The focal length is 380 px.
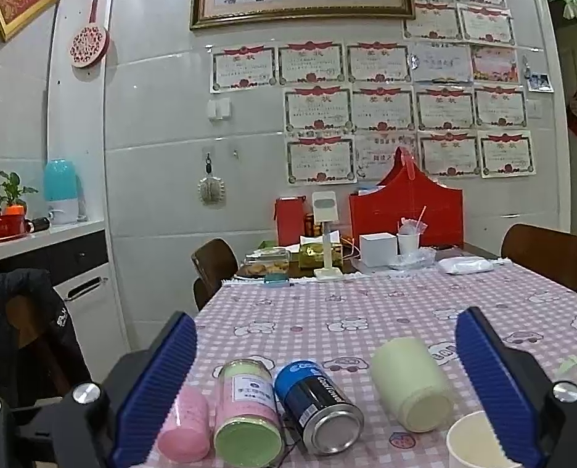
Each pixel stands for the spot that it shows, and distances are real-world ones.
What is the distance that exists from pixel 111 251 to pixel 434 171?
4.820ft

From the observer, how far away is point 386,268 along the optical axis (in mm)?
1072

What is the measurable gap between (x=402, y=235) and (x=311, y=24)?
0.969 meters

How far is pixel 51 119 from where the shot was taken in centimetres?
151.8

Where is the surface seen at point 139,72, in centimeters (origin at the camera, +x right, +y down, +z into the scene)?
(-68.2, -70.8, 150.1)

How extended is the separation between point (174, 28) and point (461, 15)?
129.1 centimetres

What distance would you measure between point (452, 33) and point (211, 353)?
1.565 meters

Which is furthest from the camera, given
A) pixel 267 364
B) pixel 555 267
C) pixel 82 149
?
pixel 82 149

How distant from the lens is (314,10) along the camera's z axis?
4.591ft

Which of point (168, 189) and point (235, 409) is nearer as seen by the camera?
point (235, 409)

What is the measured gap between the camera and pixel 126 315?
1.656 m

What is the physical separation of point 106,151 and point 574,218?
282.9 cm

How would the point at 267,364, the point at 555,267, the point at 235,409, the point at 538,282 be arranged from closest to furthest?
the point at 235,409 → the point at 267,364 → the point at 538,282 → the point at 555,267

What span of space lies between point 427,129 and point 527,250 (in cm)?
65.9

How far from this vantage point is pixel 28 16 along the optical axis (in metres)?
1.243

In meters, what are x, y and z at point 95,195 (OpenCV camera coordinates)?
(-0.879, -0.162, 1.566)

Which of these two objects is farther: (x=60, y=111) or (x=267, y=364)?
(x=60, y=111)

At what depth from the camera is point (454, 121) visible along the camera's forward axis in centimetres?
144.0

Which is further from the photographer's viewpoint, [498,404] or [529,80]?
[529,80]

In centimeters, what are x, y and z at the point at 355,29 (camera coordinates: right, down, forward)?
(26.7, -85.9, 141.4)

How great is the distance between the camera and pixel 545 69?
1361 millimetres

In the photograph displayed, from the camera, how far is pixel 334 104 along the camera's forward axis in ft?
4.820

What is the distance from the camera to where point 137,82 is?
150.8 cm
